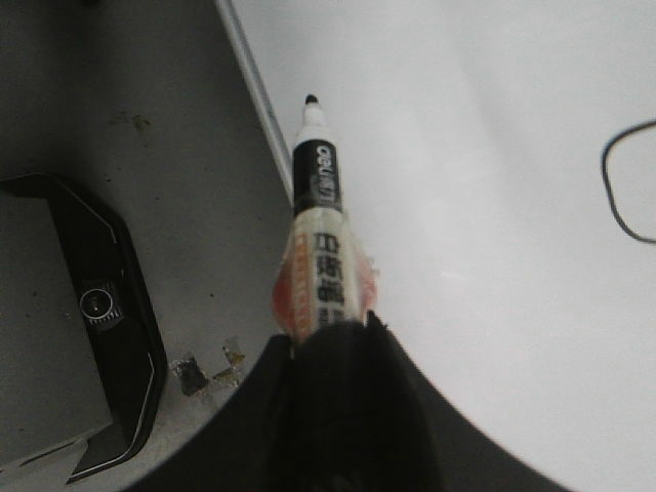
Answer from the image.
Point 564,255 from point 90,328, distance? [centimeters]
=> 79.0 cm.
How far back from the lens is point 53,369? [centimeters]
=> 70.3 cm.
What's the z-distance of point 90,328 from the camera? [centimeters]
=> 85.9 cm.
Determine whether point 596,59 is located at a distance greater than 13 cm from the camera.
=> Yes.
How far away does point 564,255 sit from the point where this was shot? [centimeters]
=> 29.8 cm.
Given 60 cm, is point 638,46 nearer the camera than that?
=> Yes.
